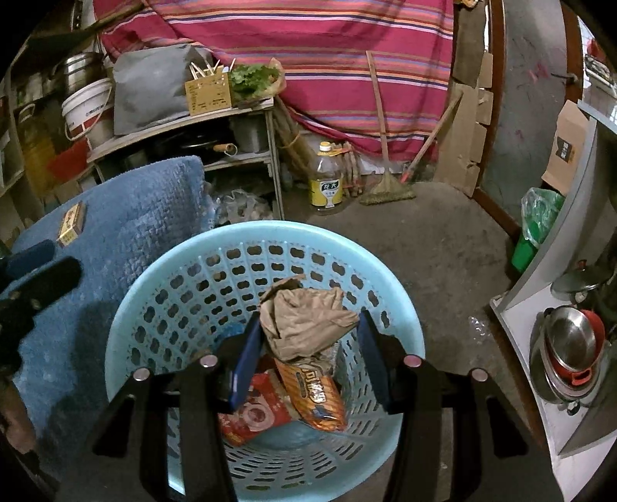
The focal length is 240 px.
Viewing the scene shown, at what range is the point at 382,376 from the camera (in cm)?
7.4

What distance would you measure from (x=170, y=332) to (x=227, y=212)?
803 millimetres

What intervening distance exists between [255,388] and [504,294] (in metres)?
0.77

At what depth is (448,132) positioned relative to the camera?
113.5 cm

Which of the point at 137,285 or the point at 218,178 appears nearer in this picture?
the point at 137,285

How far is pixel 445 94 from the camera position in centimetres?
96.7

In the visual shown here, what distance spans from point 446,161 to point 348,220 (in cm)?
83.5

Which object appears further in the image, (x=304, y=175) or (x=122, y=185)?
(x=304, y=175)

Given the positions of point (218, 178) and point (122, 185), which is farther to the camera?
point (218, 178)

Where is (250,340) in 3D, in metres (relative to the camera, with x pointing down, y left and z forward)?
(0.036, 0.024, 0.091)

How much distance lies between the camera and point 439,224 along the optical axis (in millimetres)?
1049

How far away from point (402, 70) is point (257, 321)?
4.469ft

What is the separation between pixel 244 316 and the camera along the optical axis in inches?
12.06

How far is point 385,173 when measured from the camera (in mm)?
1180

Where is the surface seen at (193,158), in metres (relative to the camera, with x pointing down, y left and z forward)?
(-0.213, 0.259, 0.456)

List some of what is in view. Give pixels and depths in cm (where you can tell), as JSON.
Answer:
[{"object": "oil bottle", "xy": [326, 180], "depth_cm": 100.8}, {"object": "open basket", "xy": [185, 294], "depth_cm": 23.2}, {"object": "red snack wrapper", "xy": [258, 417], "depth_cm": 22.9}, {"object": "orange biscuit packet", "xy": [312, 390]}]

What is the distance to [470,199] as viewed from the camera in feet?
3.96

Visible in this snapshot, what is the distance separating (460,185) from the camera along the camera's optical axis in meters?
1.27
